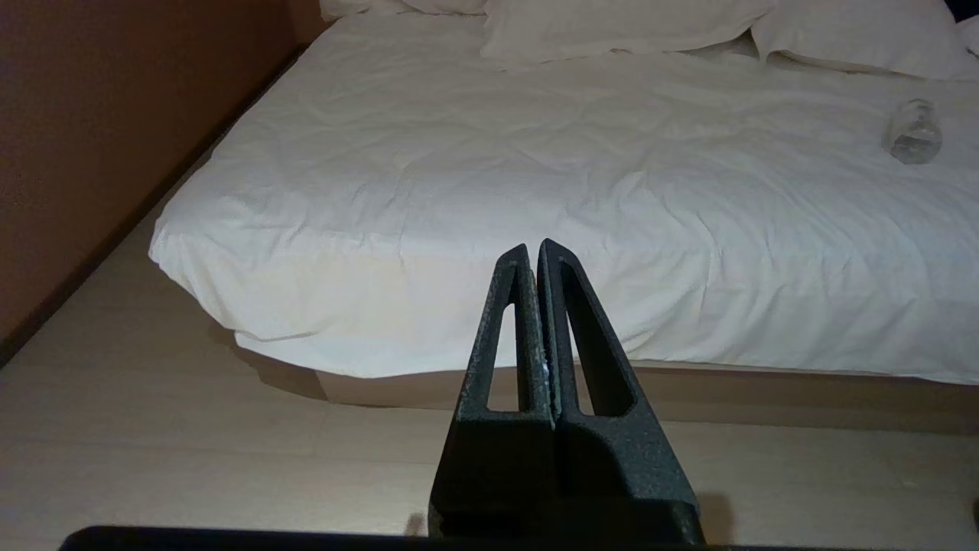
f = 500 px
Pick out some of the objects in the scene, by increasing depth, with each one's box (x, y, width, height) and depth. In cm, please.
white bed: [150, 15, 829, 368]; 72.0 cm
white pillow: [752, 0, 227, 80]; 101.7 cm

